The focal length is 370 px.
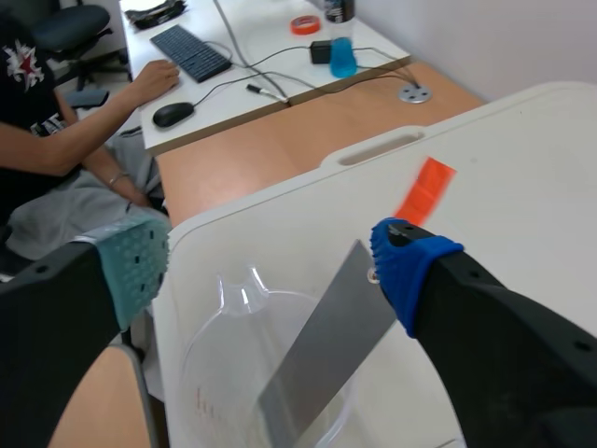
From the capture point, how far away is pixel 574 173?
1.169 ft

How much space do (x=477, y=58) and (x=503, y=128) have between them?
0.442 metres

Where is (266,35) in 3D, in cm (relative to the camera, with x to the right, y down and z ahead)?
(-11.4, -56.6, 109.7)

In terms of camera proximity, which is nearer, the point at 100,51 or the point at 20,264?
the point at 20,264

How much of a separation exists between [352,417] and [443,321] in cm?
19.3

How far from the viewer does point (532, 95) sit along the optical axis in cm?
42.7

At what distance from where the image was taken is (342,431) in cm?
24.8

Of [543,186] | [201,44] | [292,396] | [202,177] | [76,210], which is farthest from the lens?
[201,44]

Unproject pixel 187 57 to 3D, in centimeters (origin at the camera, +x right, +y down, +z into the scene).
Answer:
(-33.6, -47.6, 104.8)

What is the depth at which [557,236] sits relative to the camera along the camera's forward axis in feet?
1.045

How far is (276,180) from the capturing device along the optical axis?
71.3 centimetres

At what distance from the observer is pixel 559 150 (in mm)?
376

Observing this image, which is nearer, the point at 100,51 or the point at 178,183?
the point at 178,183

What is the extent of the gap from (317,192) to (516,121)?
0.241 m

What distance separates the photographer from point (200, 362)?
289 mm

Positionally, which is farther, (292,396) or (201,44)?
(201,44)

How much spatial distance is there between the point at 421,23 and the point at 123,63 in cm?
235.2

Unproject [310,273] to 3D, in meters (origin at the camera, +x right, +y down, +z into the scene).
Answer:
(0.006, 0.046, 0.327)

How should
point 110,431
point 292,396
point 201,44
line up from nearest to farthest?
point 292,396, point 110,431, point 201,44

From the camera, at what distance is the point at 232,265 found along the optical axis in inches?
13.43

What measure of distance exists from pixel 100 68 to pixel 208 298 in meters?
2.815

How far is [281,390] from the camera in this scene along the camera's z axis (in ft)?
0.753

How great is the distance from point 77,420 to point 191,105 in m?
0.682
